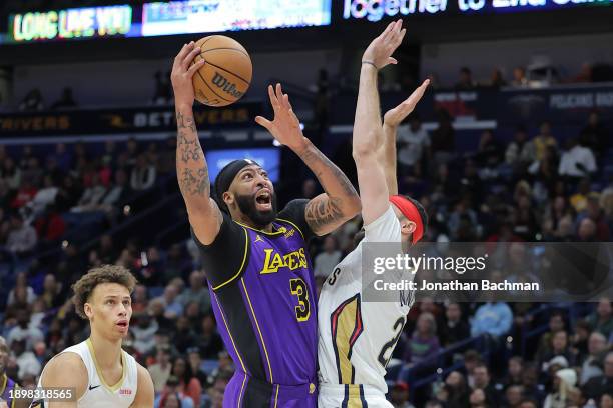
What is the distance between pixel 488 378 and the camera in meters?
10.6

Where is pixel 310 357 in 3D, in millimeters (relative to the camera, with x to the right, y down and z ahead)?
(17, 765, 5078)

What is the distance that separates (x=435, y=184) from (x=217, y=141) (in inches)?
178

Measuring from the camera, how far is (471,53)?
1903cm

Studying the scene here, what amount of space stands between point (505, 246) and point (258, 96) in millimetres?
9307

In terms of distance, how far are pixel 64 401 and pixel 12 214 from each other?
14.0 metres

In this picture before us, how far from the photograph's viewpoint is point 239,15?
606 inches

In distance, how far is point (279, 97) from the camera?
5.22 meters

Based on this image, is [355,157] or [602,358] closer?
[355,157]

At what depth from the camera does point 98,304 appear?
5844 millimetres

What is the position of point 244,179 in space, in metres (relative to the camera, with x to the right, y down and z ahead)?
(-0.32, -0.13, 5.25)

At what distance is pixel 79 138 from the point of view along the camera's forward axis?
20.8m

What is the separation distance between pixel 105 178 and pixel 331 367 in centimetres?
1425

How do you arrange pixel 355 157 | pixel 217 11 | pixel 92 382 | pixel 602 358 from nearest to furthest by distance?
pixel 355 157 < pixel 92 382 < pixel 602 358 < pixel 217 11

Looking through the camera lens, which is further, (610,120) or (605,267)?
(610,120)

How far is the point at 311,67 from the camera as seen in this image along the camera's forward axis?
67.6ft

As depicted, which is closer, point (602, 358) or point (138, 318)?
point (602, 358)

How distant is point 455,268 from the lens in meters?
11.2

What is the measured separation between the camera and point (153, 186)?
1825 centimetres

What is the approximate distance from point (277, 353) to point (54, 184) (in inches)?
582

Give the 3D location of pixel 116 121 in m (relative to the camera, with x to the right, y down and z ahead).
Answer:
(-3.77, -1.64, 20.25)

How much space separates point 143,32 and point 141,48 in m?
1.35

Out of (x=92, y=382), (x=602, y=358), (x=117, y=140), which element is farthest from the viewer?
(x=117, y=140)
